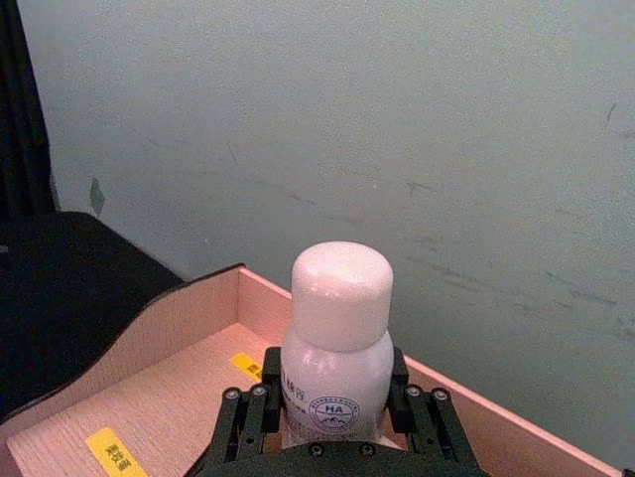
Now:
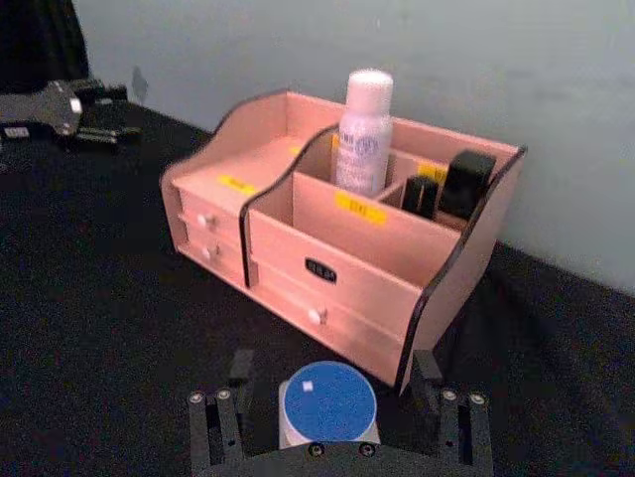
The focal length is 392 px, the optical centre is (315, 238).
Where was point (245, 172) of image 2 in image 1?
[146, 418]
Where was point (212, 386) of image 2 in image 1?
out of view
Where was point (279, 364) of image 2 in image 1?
out of view
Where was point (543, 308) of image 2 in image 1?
out of view
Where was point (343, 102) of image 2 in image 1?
hidden
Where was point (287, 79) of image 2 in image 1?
[255, 230]
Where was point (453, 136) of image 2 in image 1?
[496, 411]
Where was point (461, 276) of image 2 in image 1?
out of view
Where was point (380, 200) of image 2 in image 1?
out of view
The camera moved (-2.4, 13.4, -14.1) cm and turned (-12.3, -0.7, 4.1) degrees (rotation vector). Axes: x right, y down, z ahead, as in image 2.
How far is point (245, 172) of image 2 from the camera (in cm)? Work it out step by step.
In image 1: (146, 418)
Lens distortion: small
Corrected for the turn = (146, 418) rotated by (12.3, 0.7, -4.1) degrees = (173, 334)
Shift in y = 334 - 172 = 162 px
Pixels from centre = 334 - 238 = 96 px
Depth = (focal length * move down - pixels from centre * move ahead) / shift = (392 * 13.4 - 96 * (-14.1)) / 162 = (5252.8 - (-1353.6)) / 162 = 6606.4 / 162 = 40.8 cm
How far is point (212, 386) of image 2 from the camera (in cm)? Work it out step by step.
In image 1: out of view, so can't triangulate
Depth by eye ≈ 29.5 cm
